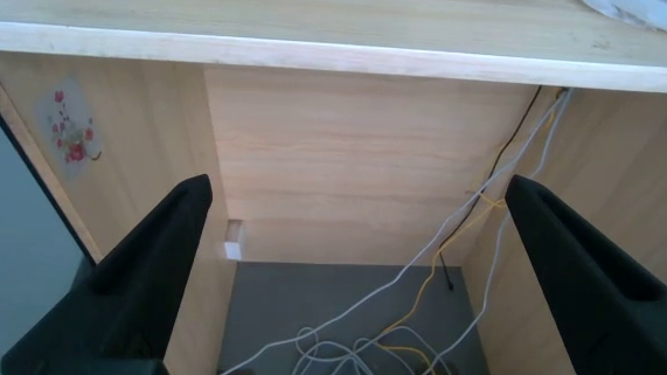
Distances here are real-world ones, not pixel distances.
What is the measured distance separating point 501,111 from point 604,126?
0.20 m

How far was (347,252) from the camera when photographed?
116.3 cm

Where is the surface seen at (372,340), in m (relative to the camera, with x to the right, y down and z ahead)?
(0.110, 0.427, 1.042)

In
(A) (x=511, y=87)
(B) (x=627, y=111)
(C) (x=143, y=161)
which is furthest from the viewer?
(A) (x=511, y=87)

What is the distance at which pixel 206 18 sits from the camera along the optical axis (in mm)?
243

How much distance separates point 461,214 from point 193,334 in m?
0.74

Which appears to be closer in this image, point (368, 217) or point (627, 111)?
point (627, 111)

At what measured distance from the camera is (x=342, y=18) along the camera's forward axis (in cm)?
25.9

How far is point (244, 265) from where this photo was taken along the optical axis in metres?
1.16

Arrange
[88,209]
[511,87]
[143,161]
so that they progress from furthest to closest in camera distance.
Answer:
[511,87], [143,161], [88,209]

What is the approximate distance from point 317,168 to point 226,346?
53.5 centimetres

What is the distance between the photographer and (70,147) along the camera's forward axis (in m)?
0.36

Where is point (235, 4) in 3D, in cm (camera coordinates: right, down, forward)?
(-6.5, -12.1, 26.0)

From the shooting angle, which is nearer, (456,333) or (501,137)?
(501,137)

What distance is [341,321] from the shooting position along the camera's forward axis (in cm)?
107.1

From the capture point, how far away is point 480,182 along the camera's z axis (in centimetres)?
97.5

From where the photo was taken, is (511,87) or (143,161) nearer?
(143,161)

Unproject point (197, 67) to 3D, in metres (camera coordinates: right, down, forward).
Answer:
(-0.244, -0.216, 0.705)

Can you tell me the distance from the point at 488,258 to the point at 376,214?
335mm

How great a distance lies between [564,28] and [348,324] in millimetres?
942

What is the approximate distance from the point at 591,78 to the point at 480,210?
834 mm

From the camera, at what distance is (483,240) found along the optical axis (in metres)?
1.08

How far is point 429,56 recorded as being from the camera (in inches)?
9.29
